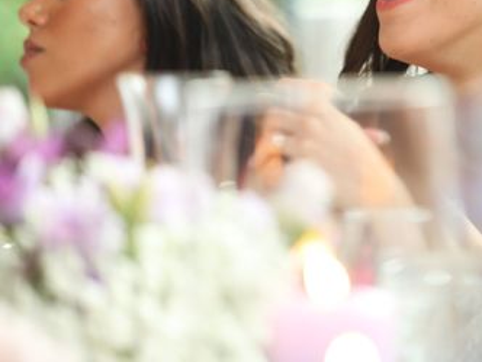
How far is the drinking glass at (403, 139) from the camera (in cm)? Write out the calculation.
Edges: (352, 77), (461, 245)
Actual size ≈ 10.7 cm
Size in the image = √((461 - 352)² + (245 - 77)²) = 200 px
Focal length ≈ 2750 px
Distance from the camera = focal length × actual size / size in the image = 2750 × 10.7 / 200 = 147.1 cm
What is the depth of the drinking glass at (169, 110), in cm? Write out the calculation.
Edges: (117, 82), (232, 82)
Actual size ≈ 7.6 cm
Size in the image = 232 - 117 = 115 px
Distance from the camera = focal length × actual size / size in the image = 2750 × 7.6 / 115 = 181.7 cm
